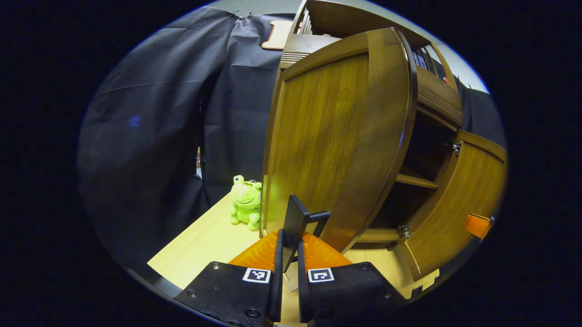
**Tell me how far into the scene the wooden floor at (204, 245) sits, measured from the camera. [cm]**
Roughly 34.8 cm

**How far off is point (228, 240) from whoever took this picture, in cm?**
Roughly 40.9 cm

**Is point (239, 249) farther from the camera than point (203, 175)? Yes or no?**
No

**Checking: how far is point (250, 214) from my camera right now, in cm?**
Roughly 48.4 cm

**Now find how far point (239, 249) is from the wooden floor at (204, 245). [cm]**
Roughly 12.0 cm

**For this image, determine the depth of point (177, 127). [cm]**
Roughly 38.3 cm

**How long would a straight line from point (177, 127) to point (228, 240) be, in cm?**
Roughly 48.3 cm

